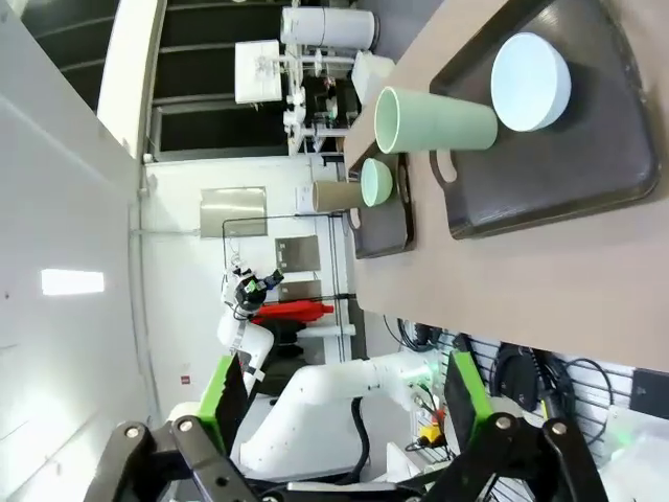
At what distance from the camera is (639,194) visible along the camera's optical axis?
26.8cm

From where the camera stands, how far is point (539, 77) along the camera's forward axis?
0.33m

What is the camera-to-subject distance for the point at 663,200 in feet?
0.83

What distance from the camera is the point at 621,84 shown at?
0.27m

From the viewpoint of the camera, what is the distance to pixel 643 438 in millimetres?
359

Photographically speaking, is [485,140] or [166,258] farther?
[166,258]

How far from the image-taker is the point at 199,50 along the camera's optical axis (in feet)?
12.59

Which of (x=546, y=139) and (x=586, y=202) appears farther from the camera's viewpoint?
(x=546, y=139)

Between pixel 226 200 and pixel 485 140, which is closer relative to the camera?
pixel 485 140

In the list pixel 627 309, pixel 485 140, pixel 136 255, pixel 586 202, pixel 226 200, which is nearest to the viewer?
pixel 627 309

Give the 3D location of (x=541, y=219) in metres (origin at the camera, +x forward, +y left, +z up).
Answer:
(0.404, -0.239, 0.047)

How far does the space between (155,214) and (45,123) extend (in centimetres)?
205.9

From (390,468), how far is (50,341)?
7.115 ft

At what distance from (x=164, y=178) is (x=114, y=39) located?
181.5 centimetres

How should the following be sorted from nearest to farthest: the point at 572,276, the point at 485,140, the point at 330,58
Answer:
the point at 572,276 → the point at 485,140 → the point at 330,58

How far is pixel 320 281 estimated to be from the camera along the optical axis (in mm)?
4406

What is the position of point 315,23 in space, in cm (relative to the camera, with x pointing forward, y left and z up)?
(275.5, 20.4, 196.5)

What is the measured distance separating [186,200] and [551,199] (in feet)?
13.63

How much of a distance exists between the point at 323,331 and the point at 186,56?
3612mm

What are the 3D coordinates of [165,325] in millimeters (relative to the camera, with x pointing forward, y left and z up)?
(3838, 1912, -737)

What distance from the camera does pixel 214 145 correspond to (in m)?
4.03

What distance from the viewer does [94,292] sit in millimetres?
2632

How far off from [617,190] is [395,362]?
2.761ft
